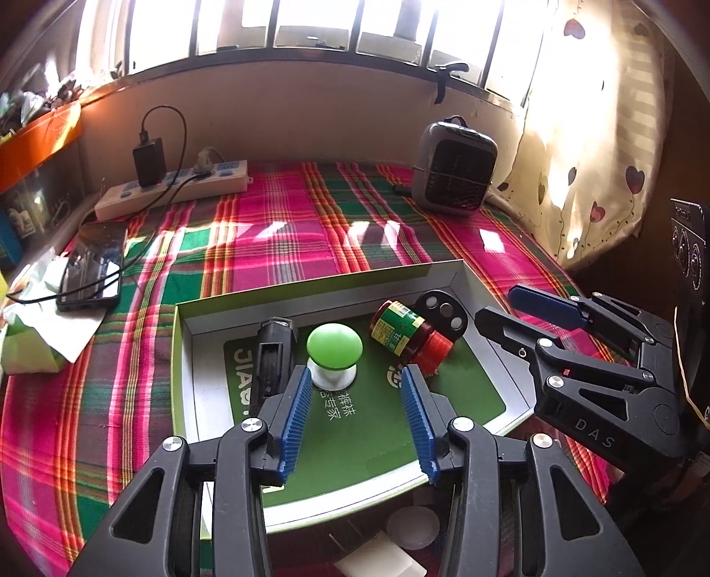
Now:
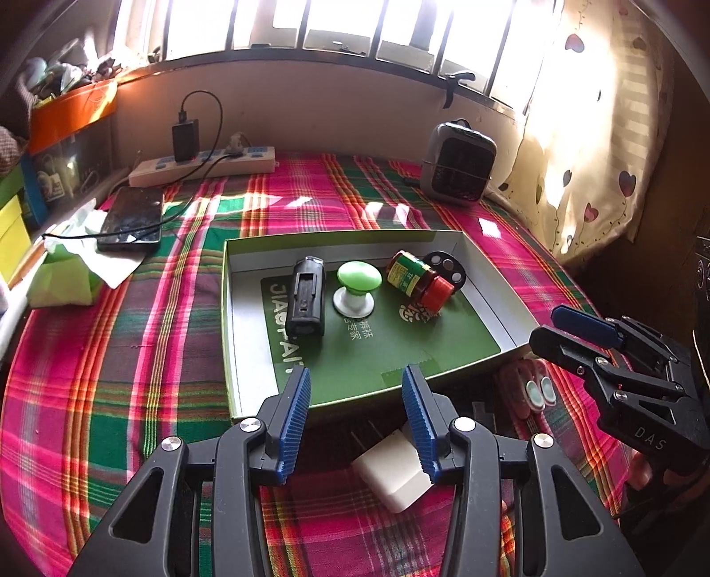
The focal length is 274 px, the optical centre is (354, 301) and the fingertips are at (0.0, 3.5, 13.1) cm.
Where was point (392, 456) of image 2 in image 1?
[375, 560]
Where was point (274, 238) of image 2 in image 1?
[234, 295]
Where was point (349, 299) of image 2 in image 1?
[324, 370]
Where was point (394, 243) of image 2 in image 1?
[380, 284]
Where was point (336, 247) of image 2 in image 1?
[310, 297]
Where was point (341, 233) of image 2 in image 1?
[315, 280]
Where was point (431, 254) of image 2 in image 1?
[425, 295]
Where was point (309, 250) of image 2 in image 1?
[277, 307]
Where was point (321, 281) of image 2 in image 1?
[290, 349]
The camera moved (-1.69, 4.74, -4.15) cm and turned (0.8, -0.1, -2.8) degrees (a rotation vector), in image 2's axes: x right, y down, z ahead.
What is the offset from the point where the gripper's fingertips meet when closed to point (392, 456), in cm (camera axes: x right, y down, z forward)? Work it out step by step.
Same point in image 1: (375, 560)
Lens distortion: too large to triangulate
Estimated depth ≈ 13.0 cm
Right of the camera ≈ 2.1 cm
Down from the camera ≈ 8.4 cm
Offset = (right, down, depth) - fingertips = (2.1, 8.4, 13.0) - (0.0, 3.5, 13.1) = (2.1, 4.9, -0.1) cm
Is that point where the fingertips would close? no
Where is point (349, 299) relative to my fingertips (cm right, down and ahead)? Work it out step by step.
Same point in image 1: (324, 370)
Lens distortion: small
With the camera's turn undone = (324, 370) rotated by (-0.8, 0.1, 2.8) degrees = (321, 373)
Shift in y = 373 - 299 = 74 px
Pixels from centre = 373 - 301 = 72 px
Depth = (focal length * move down - pixels from centre * move ahead) / shift = (274 * 4.74 - 72 * (-4.15)) / 74 = (1298.76 - (-298.8)) / 74 = 1597.56 / 74 = 21.6 cm
Right of the camera = (x - centre x) * depth / focal length = (349 - 354) * 21.6 / 274 = -0.4 cm
Down from the camera = (y - centre y) * depth / focal length = (299 - 301) * 21.6 / 274 = -0.2 cm
Offset = (right, down, depth) - fingertips = (-0.4, -0.2, 21.6) - (0.0, 3.5, 13.1) = (-0.4, -3.7, 8.5) cm
Is that point where the fingertips would close? no
